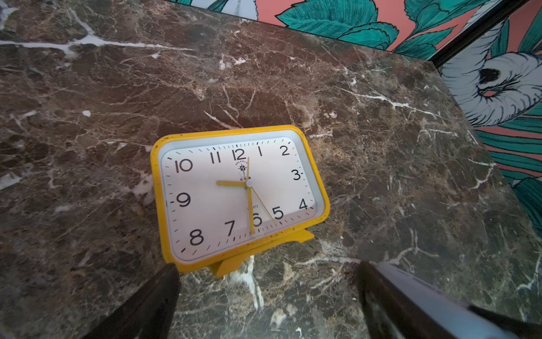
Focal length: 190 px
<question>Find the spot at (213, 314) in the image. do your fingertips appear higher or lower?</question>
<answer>In the image, the fingertips appear higher than the spot at (213, 314).</answer>
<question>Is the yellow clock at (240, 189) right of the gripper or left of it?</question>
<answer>Looks like left.</answer>
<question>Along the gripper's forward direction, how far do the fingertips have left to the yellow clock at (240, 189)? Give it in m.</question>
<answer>0.080 m in the pointing direction.</answer>
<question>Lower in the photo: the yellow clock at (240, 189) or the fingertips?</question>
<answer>The fingertips are lower in the photo.</answer>
